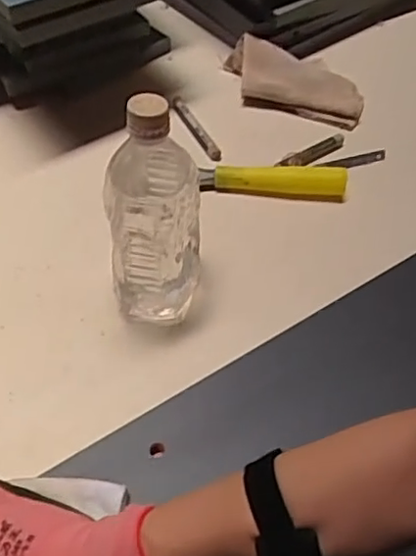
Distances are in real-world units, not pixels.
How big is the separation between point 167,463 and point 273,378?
0.11 metres

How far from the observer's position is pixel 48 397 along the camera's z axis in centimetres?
53.5

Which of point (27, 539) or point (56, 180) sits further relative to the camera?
point (56, 180)

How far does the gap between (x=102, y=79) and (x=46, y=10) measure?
0.578ft

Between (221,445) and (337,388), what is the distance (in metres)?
0.11

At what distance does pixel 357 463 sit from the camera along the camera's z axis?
13.22 inches

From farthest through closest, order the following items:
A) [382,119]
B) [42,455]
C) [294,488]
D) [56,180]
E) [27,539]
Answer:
[382,119] → [56,180] → [42,455] → [27,539] → [294,488]

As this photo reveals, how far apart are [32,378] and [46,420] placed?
0.131ft

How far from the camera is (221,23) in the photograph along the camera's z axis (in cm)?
88.6

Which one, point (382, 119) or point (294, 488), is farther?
point (382, 119)

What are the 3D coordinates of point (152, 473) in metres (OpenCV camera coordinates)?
(-0.042, 0.148, 0.471)

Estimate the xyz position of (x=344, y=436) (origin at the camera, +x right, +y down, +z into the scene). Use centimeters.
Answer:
(7.9, 9.2, 35.7)

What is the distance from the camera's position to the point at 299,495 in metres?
0.34

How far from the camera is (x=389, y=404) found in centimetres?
52.0

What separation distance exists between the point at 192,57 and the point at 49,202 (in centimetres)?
32.2

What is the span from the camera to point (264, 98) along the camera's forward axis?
2.599 ft

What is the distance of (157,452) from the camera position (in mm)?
482

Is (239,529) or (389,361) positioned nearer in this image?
(239,529)

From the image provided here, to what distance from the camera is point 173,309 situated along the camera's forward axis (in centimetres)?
57.4

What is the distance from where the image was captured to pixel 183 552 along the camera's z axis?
35.2 centimetres

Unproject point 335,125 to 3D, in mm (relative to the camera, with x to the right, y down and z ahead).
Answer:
(158, -188, 788)

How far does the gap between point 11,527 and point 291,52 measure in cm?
68.6

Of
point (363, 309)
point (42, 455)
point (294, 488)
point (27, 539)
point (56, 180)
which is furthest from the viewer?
point (56, 180)
